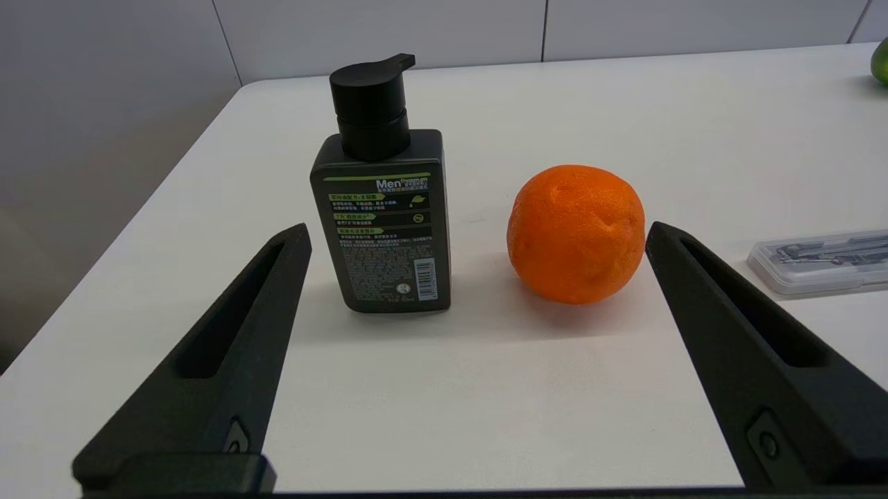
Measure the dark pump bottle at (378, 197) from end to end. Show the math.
Actual size ~ 13.8 cm
Edges: (370, 62), (385, 312)
Apparent size = sqrt((385 - 370)**2 + (312 - 62)**2) = 250 px
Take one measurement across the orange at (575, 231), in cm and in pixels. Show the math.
Actual size ~ 7.6 cm
Edges: (575, 165), (575, 303)
Apparent size = 303 - 165 = 138 px
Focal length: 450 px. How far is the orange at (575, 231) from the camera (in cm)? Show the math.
Distance from the camera = focal length * actual size / apparent size = 450 * 7.6 / 138 = 24.8 cm
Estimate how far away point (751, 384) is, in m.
0.08
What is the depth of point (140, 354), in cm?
25.9
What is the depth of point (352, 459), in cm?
20.6
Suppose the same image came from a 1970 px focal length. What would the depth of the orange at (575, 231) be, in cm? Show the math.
Distance from the camera = focal length * actual size / apparent size = 1970 * 7.6 / 138 = 108.5 cm
